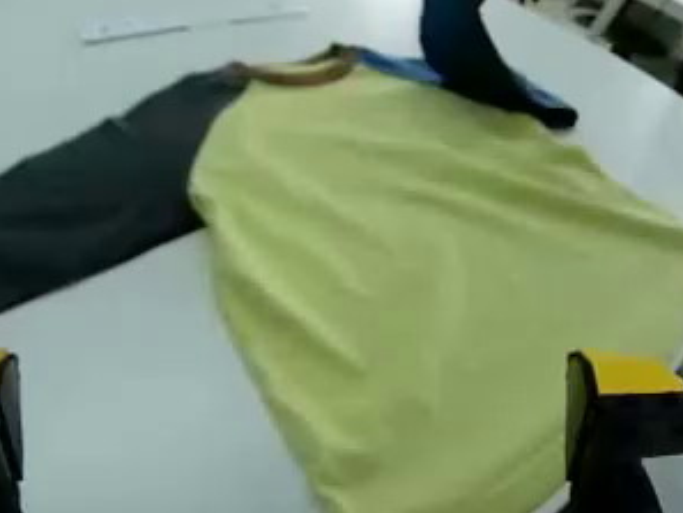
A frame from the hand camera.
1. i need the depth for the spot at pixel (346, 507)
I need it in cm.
18.6 centimeters.
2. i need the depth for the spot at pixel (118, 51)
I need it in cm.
44.0 centimeters.
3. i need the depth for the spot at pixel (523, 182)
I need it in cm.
35.1 centimeters.
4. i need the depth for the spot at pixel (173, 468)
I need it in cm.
18.9 centimeters.
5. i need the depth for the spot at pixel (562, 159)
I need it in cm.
39.2 centimeters.
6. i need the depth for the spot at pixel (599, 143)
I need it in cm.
43.0 centimeters.
